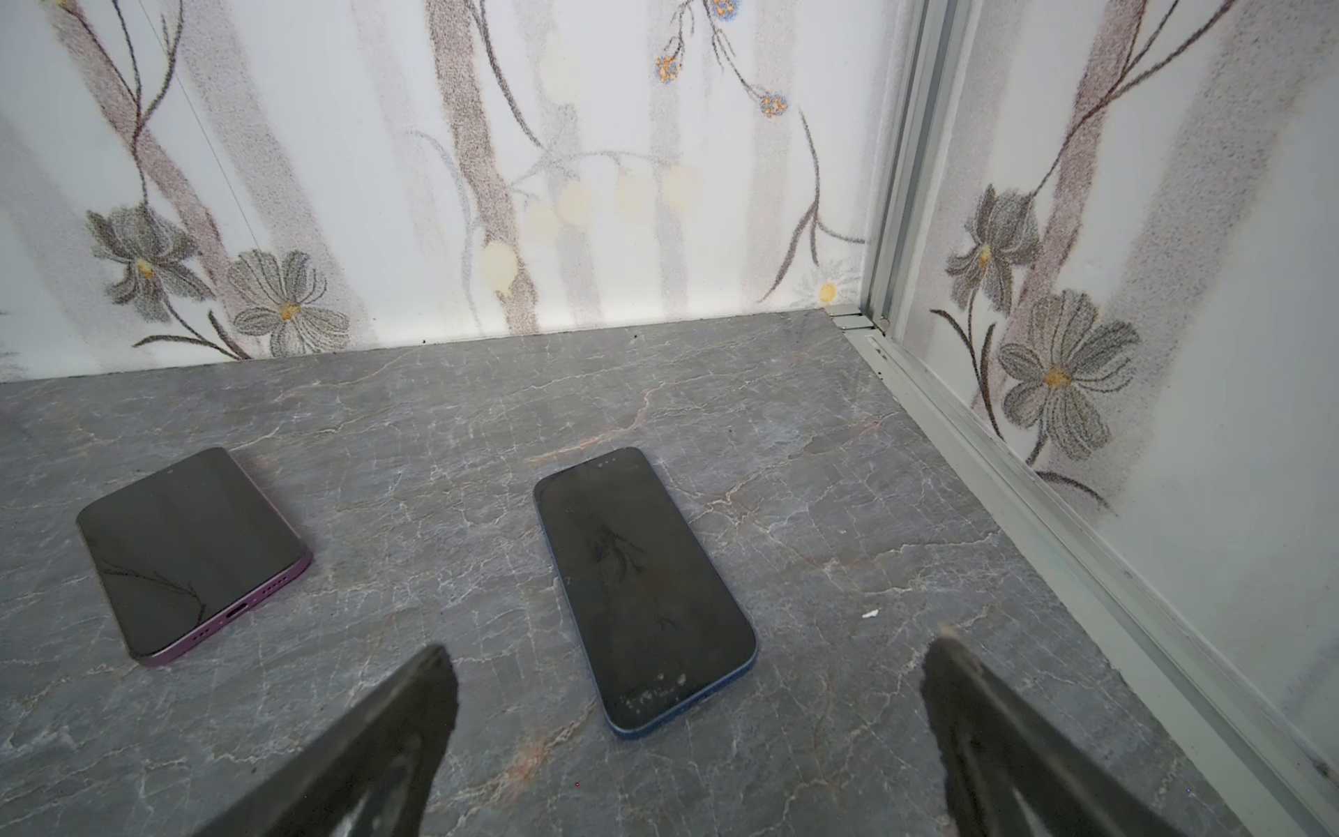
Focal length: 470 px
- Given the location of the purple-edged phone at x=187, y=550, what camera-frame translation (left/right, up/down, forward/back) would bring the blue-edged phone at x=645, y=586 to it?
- 250 mm to the left, 9 mm up and 24 mm forward
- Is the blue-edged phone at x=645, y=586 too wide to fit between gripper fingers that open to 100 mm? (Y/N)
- N
